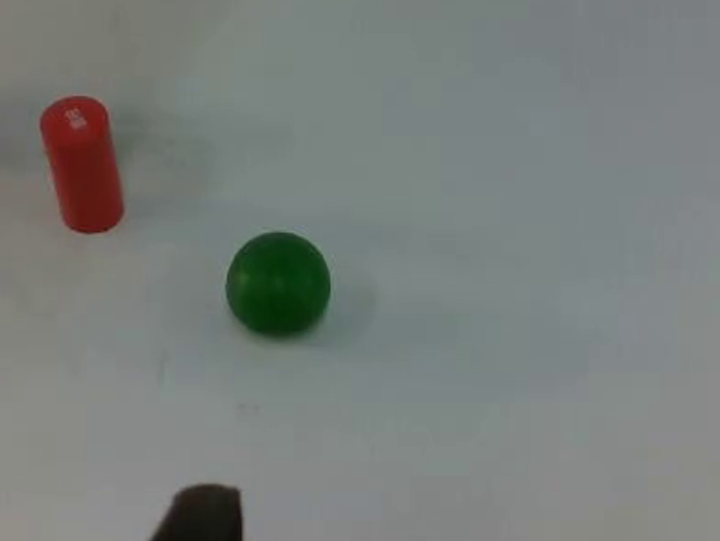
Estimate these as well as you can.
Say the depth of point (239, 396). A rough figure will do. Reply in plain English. Along the camera's viewing axis, point (239, 396) is 45 cm out.
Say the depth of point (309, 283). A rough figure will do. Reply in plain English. Along the camera's viewing axis, point (309, 283) is 45 cm out.
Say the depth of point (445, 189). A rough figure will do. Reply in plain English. Along the camera's viewing axis, point (445, 189) is 53 cm out.
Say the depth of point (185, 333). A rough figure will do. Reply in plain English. Along the camera's viewing axis, point (185, 333) is 47 cm out.
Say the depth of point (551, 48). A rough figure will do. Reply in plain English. Along the camera's viewing axis, point (551, 48) is 60 cm out.
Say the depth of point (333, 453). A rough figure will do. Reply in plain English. Along the camera's viewing axis, point (333, 453) is 44 cm out.
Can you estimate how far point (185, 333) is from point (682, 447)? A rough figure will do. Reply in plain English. Taking depth into account, point (682, 447) and point (185, 333) are 20 cm apart.
